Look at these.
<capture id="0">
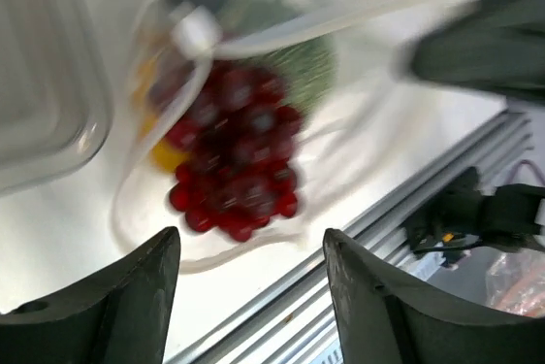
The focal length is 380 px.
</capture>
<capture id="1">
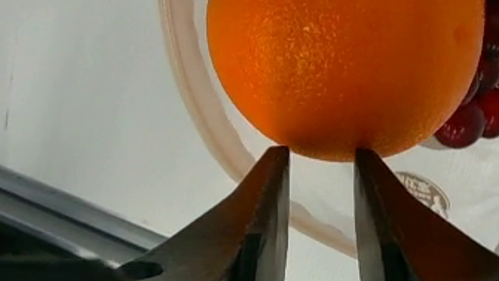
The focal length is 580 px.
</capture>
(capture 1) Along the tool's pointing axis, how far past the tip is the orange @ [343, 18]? Something like 1.4 centimetres.
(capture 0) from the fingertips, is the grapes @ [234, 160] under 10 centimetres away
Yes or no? Yes.
